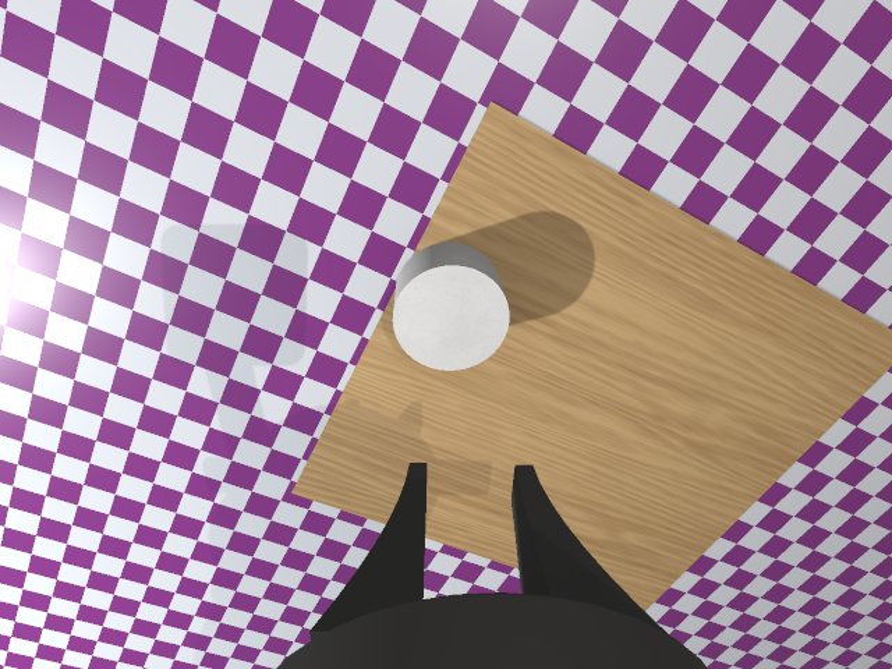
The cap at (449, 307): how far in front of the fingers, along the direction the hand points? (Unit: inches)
4.2 inches or so.
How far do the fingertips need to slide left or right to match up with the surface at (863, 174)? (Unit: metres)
0.189 metres right, roughly.
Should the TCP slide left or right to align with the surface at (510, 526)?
My answer: right.
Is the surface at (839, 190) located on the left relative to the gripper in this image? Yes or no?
No.
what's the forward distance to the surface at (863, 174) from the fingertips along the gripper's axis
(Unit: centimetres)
Approx. 14.7 centimetres.
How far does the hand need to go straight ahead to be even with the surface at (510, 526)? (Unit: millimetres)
Approx. 137 millimetres.
